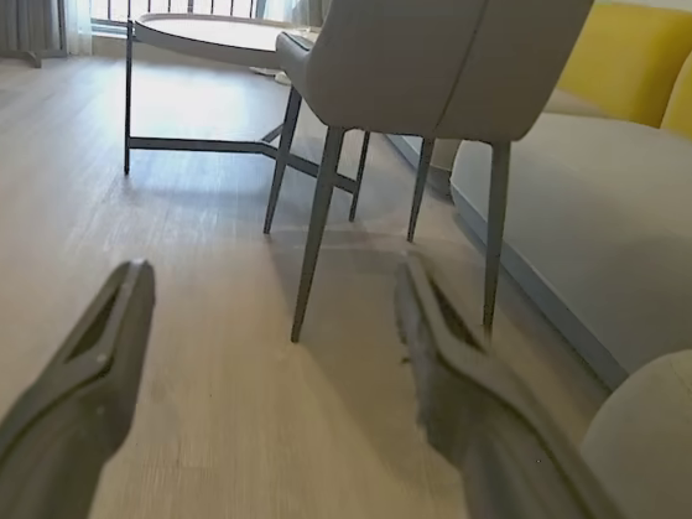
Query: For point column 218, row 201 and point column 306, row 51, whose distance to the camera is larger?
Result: point column 218, row 201
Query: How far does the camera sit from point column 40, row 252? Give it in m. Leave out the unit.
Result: 1.29
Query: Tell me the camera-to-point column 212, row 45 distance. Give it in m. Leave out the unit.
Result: 1.36
